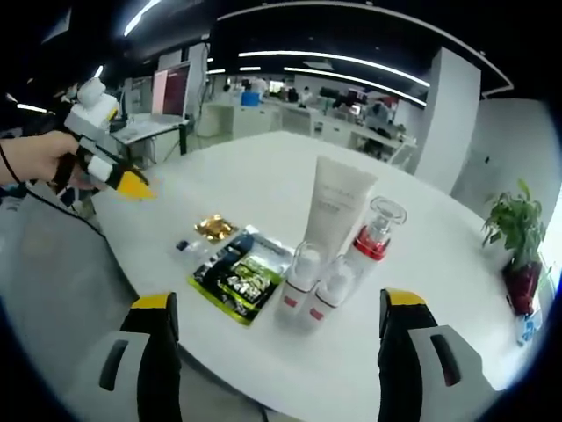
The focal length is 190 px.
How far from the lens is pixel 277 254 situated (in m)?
0.307

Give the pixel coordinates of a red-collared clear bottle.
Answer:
(376, 230)

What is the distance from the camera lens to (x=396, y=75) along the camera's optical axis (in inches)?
109.94

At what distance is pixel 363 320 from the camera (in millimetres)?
218

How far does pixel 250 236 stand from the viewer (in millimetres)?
336

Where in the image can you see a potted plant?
(513, 233)

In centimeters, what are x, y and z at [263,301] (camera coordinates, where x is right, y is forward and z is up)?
(-1.9, 23.2, -12.2)

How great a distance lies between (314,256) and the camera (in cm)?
16.1

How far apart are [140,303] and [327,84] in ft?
16.073

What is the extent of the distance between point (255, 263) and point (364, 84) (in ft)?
15.618

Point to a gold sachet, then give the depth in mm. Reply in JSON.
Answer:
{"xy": [214, 227], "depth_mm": 345}

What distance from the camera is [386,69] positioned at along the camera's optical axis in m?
2.811

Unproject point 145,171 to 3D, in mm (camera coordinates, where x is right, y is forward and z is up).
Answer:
(-449, 507, 136)

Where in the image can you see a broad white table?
(457, 291)

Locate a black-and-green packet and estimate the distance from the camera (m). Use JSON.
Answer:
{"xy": [241, 276], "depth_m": 0.261}

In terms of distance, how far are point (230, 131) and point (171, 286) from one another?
3486 millimetres

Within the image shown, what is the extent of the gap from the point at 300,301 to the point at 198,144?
3.406 meters

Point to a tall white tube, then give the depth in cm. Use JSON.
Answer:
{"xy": [337, 207], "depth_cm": 17.8}

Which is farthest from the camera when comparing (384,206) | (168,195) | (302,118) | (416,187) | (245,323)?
(302,118)

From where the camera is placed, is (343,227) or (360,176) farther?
(343,227)

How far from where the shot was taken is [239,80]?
4.037 m

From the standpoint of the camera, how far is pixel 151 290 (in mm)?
210

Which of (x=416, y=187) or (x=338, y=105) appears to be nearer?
(x=416, y=187)
